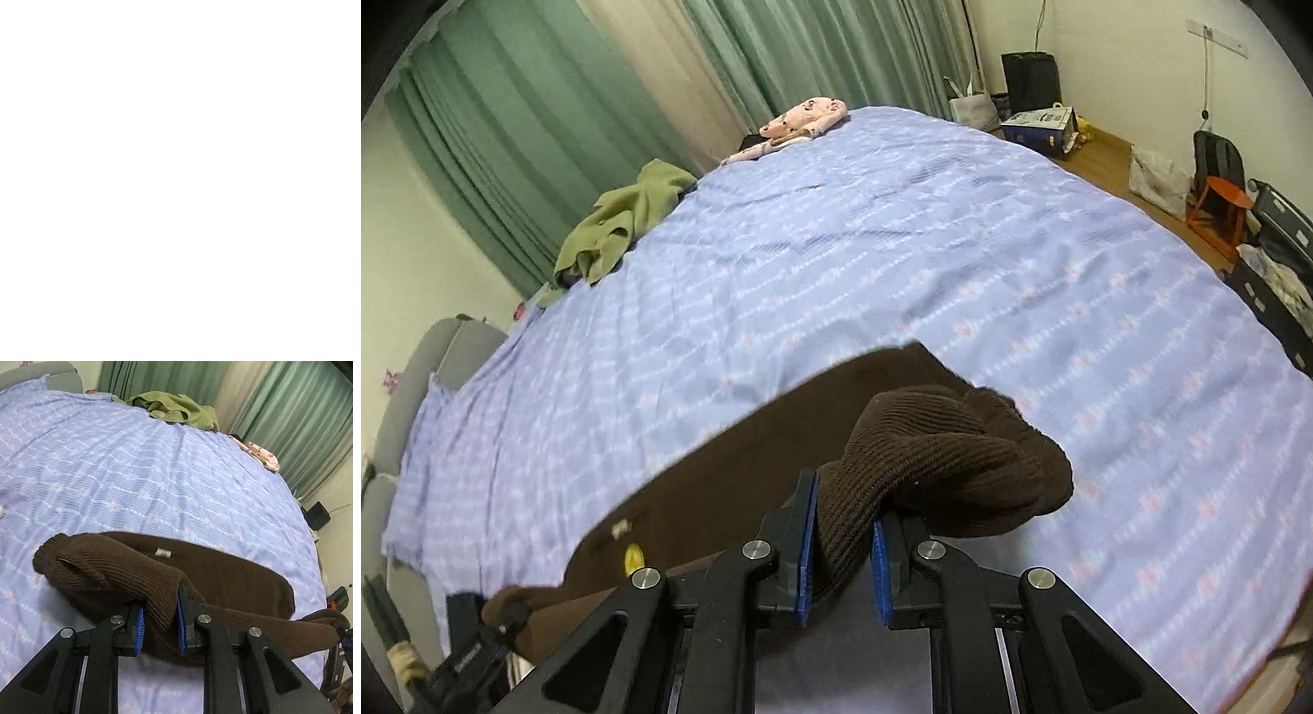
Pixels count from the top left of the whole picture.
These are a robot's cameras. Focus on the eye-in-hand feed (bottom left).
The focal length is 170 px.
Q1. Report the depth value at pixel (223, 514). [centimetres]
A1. Roughly 42.7 centimetres.

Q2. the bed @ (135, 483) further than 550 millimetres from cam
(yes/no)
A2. no

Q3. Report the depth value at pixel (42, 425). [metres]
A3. Close to 0.381 metres.

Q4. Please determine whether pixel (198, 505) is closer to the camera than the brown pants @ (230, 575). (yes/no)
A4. no

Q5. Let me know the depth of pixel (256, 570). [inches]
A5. The camera is 13.4 inches from pixel (256, 570).

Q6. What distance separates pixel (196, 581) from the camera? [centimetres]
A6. 27.7 centimetres.

